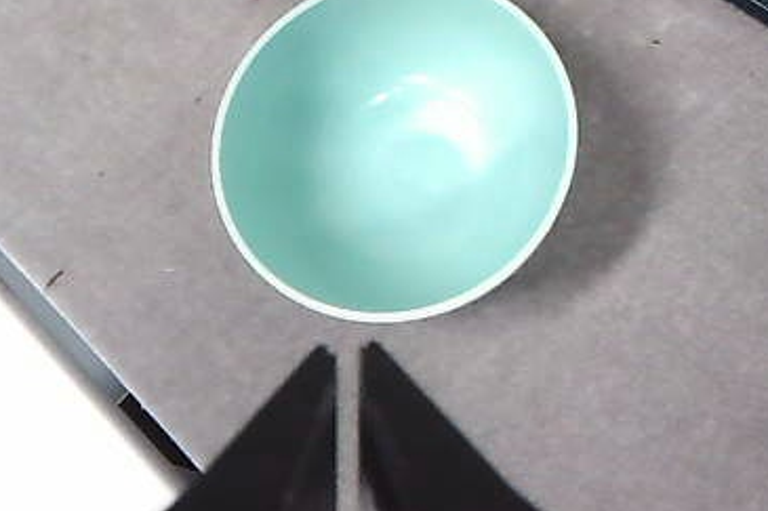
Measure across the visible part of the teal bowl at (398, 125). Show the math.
Real size ~ 11.8 cm
Edge pixels: (213, 146), (575, 146)
Size in pixels = 575 - 213 = 362 px
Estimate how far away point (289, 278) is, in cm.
30.5
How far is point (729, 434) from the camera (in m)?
0.302
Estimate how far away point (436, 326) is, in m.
0.338
